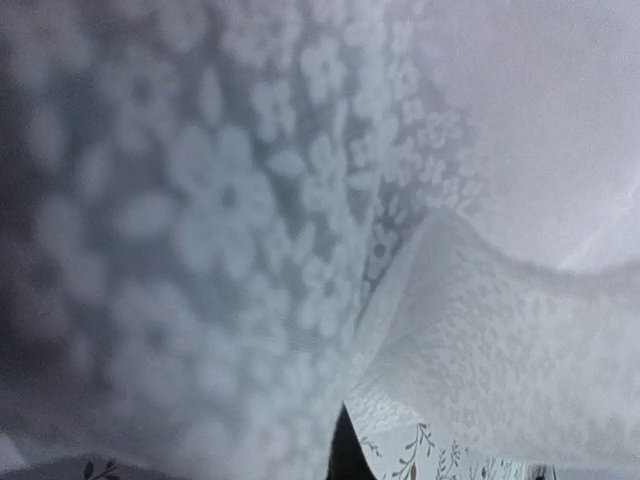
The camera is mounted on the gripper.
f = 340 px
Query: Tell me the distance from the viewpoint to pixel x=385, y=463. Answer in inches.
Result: 6.1in
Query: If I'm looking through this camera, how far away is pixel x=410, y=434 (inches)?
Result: 7.0in
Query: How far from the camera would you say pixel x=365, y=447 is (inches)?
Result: 5.9in
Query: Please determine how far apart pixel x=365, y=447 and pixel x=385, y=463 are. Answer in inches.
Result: 0.8in
